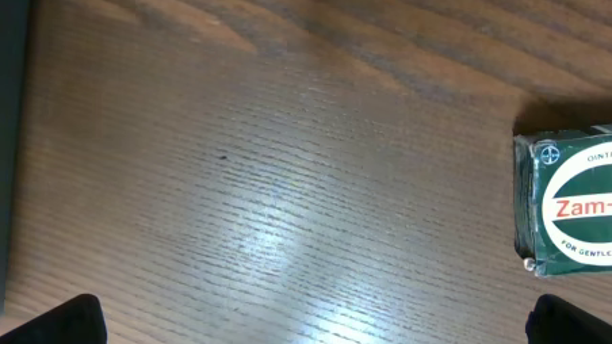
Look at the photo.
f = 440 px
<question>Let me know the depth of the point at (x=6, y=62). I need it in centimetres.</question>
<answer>About 21.0 centimetres</answer>
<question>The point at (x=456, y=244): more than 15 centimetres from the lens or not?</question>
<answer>Yes</answer>
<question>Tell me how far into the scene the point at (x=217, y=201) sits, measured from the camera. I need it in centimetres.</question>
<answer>About 23.1 centimetres</answer>
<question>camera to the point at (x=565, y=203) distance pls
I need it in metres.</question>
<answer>About 0.186 metres</answer>
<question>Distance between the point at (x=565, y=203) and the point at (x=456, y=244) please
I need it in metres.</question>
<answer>About 0.055 metres</answer>
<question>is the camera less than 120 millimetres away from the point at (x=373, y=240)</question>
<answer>No</answer>
